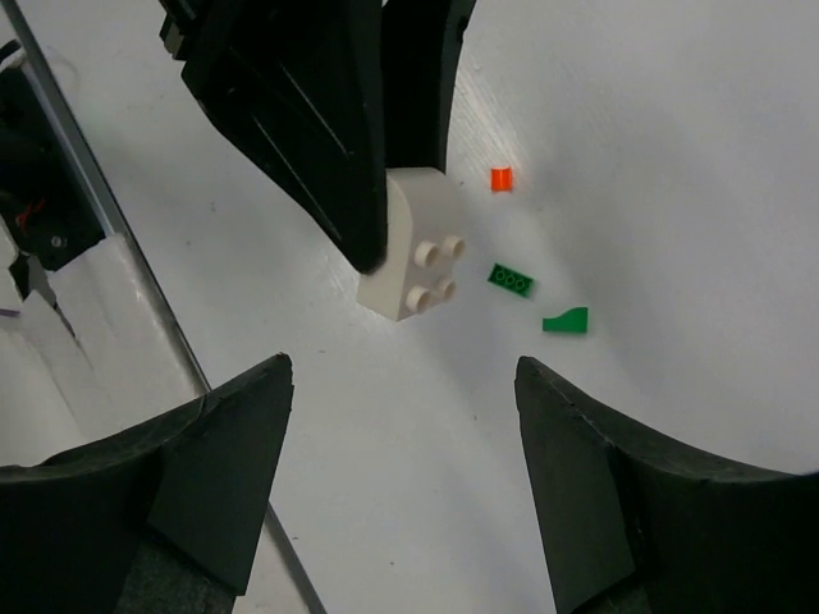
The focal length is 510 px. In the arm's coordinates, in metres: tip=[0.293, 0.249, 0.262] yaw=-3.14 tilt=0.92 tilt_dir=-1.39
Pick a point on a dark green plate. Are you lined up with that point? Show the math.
Dark green plate: at (512, 276)
Spot straight below the gripper: (487, 337)
Error right in the picture ≈ 0.019 m
Error up in the picture ≈ 0.046 m
Picture right, in the arm's axes = (cos(yaw), sin(yaw)) = (cos(-3.14), sin(-3.14)) = (-1.000, -0.002)
Picture up, in the arm's axes = (-sin(yaw), cos(yaw)) = (0.002, -1.000)
Move = error right · picture right + error up · picture up = 0.019 · (-1.000, -0.002) + 0.046 · (0.002, -1.000) = (-0.019, -0.046) m
Goal = tip + move = (0.293, 0.249) + (-0.019, -0.046) = (0.274, 0.203) m
Length of the move = √((-0.019)² + (-0.046)²) = 0.050 m
Lined up (within 0.02 m)? 0.050 ≥ 0.02, so no
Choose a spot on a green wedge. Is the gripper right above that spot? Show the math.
Green wedge: at (566, 321)
Spot straight below the gripper: (487, 337)
Error right in the picture ≈ 0.058 m
Error up in the picture ≈ 0.013 m
Picture right, in the arm's axes = (cos(yaw), sin(yaw)) = (cos(-3.14), sin(-3.14)) = (-1.000, -0.002)
Picture up, in the arm's axes = (-sin(yaw), cos(yaw)) = (0.002, -1.000)
Move = error right · picture right + error up · picture up = 0.058 · (-1.000, -0.002) + 0.013 · (0.002, -1.000) = (-0.058, -0.013) m
Goal = tip + move = (0.293, 0.249) + (-0.058, -0.013) = (0.235, 0.236) m
Length of the move = √((-0.058)² + (-0.013)²) = 0.059 m
Lined up (within 0.02 m)? 0.059 ≥ 0.02, so no
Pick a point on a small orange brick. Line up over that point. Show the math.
Small orange brick: at (502, 177)
Spot straight below the gripper: (487, 337)
Error right in the picture ≈ 0.011 m
Error up in the picture ≈ 0.123 m
Picture right, in the arm's axes = (cos(yaw), sin(yaw)) = (cos(-3.14), sin(-3.14)) = (-1.000, -0.002)
Picture up, in the arm's axes = (-sin(yaw), cos(yaw)) = (0.002, -1.000)
Move = error right · picture right + error up · picture up = 0.011 · (-1.000, -0.002) + 0.123 · (0.002, -1.000) = (-0.011, -0.123) m
Goal = tip + move = (0.293, 0.249) + (-0.011, -0.123) = (0.282, 0.126) m
Length of the move = √((-0.011)² + (-0.123)²) = 0.123 m
Lined up before the move (within 0.02 m)? 0.123 ≥ 0.02, so no
